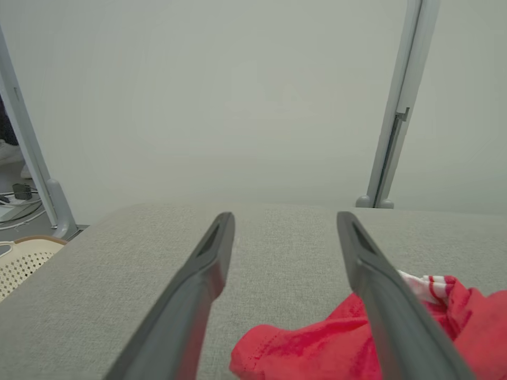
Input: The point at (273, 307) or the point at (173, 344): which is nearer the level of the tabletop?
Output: point at (273, 307)
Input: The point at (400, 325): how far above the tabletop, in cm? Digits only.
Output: 15
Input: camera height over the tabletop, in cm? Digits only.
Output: 20
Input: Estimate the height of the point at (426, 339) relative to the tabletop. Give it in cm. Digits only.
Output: 15
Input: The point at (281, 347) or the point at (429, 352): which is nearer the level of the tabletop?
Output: point at (281, 347)
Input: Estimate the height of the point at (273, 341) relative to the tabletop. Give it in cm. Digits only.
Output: 4
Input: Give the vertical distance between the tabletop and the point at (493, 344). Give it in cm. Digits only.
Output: 5
